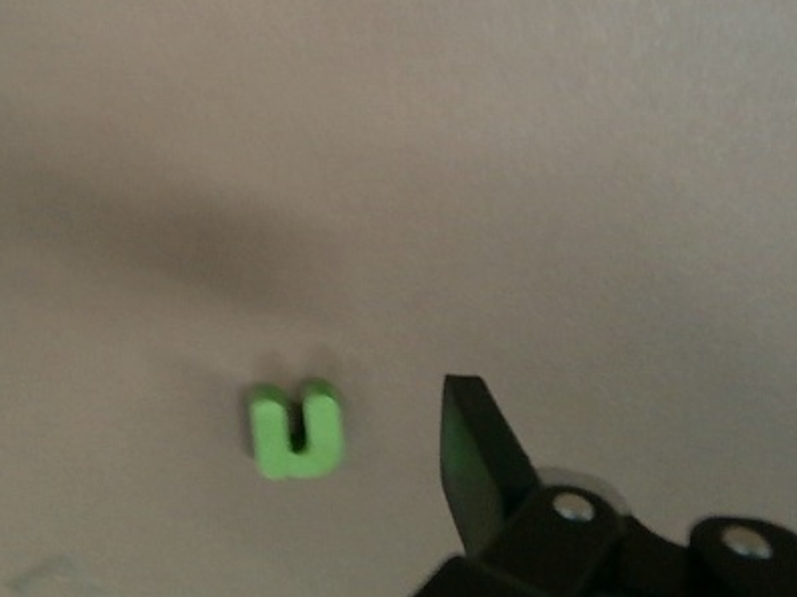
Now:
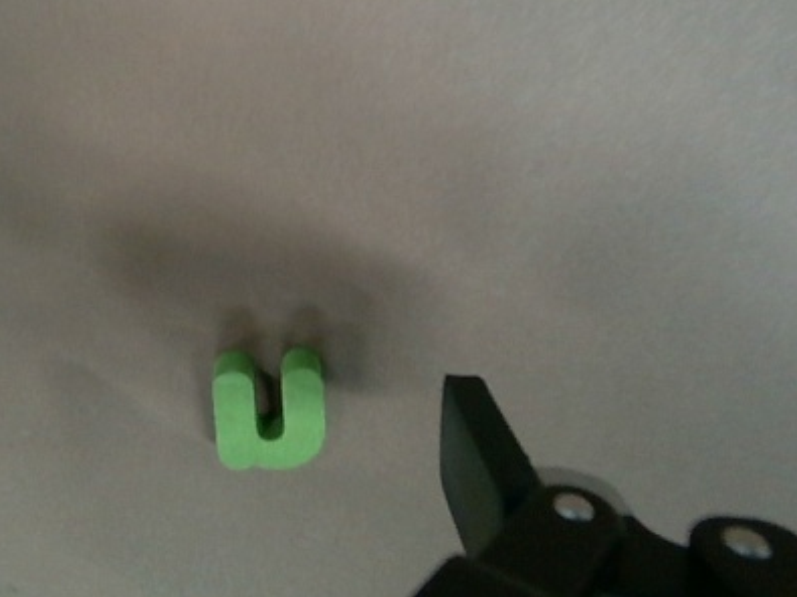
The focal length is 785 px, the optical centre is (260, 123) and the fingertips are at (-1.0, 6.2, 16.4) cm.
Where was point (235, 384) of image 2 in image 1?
[266, 408]
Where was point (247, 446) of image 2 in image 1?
[280, 459]
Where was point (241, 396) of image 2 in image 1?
[272, 417]
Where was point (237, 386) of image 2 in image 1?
[268, 410]
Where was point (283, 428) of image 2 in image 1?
[310, 443]
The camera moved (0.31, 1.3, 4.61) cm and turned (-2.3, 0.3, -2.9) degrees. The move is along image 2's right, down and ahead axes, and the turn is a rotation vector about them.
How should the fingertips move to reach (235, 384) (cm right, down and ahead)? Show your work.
Same point in image 1: (266, 408)
Lens distortion: small, but the shift is too small to rely on once the turn is undone
Depth by eye ≈ 16.0 cm
Right of the camera = (x − centre x) × depth ÷ focal length = (235 − 260) × 16.0 ÷ 785 = -0.5 cm
Down from the camera = (y − centre y) × depth ÷ focal length = (384 − 123) × 16.0 ÷ 785 = 5.3 cm
From the fingertips = (right, down, depth) − fingertips = (-0.5, 5.3, 16.0) − (-1.0, 6.2, 16.4) = (0.5, -0.9, -0.4) cm
Between the fingers? yes
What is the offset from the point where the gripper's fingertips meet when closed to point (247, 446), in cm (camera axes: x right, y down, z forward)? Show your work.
Same point in image 1: (280, 459)
Lens distortion: small
Corrected for the turn = (280, 459) rotated by (2.3, -0.3, 2.9) degrees = (260, 423)
Shift in y = 423 − 446 = -23 px
Pixels from centre = 423 − 123 = 300 px
Depth = (focal length × move down − pixels from centre × move ahead) ÷ shift = (785 × 1.3 − 300 × 4.61) ÷ (-23) = (1020.5 − 1383) ÷ (-23) = -362.5 ÷ (-23) = 15.8 cm
Right of the camera = (x − centre x) × depth ÷ focal length = (247 − 260) × 15.8 ÷ 785 = -0.3 cm
Down from the camera = (y − centre y) × depth ÷ focal length = (446 − 123) × 15.8 ÷ 785 = 6.5 cm
From the fingertips = (right, down, depth) − fingertips = (-0.3, 6.5, 15.8) − (-1.0, 6.2, 16.4) = (0.7, 0.3, -0.6) cm
Between the fingers? yes
